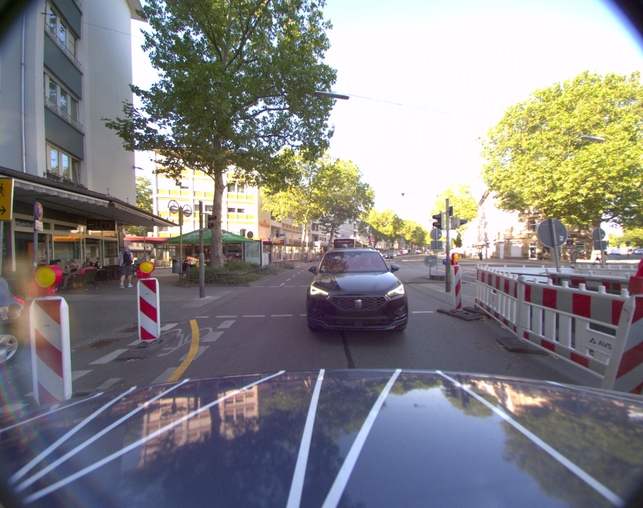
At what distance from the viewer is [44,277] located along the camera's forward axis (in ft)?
26.8

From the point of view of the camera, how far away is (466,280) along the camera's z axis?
5.05 meters

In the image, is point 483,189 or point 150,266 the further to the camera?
point 483,189

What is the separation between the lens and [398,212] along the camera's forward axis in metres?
76.7

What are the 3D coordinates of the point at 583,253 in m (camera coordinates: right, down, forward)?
(43.13, -0.49, 37.41)

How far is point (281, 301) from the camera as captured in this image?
7778 millimetres

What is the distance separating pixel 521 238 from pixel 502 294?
48.1 metres

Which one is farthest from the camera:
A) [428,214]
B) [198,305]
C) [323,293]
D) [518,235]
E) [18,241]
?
[428,214]

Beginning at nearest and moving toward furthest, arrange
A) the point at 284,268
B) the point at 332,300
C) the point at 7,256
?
the point at 332,300
the point at 7,256
the point at 284,268

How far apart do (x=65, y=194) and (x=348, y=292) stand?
32.8ft

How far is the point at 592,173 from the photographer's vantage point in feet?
70.6

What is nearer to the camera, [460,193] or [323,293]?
[323,293]

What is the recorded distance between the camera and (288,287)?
1096cm

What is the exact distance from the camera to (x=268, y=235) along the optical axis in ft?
118

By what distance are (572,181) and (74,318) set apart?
35477 millimetres

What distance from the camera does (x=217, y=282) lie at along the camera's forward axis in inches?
412

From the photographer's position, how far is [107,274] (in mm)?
12009

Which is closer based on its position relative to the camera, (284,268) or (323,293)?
(323,293)

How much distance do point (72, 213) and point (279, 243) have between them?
25.6 meters

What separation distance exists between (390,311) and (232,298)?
265 inches

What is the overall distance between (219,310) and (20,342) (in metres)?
4.91

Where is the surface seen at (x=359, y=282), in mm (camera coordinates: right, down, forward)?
(726, 509, 4498)

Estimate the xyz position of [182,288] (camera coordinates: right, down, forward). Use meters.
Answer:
(-6.39, 1.47, 10.32)
